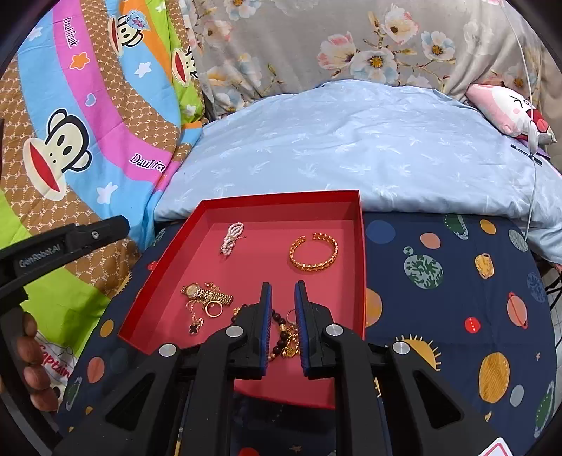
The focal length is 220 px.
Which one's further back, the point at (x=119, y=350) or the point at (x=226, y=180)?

the point at (x=226, y=180)

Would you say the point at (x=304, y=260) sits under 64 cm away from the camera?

yes

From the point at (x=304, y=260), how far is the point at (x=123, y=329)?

23.2 cm

